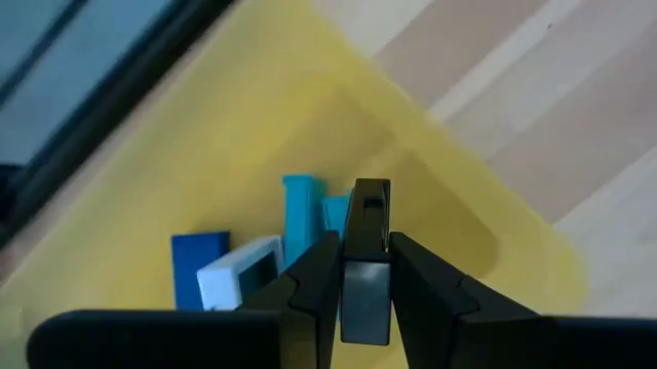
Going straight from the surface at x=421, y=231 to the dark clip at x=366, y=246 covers 112 mm.
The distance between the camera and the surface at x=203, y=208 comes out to 229 mm.
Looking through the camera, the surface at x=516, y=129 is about 187 mm away.
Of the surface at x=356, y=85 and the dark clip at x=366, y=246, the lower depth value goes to the dark clip at x=366, y=246.
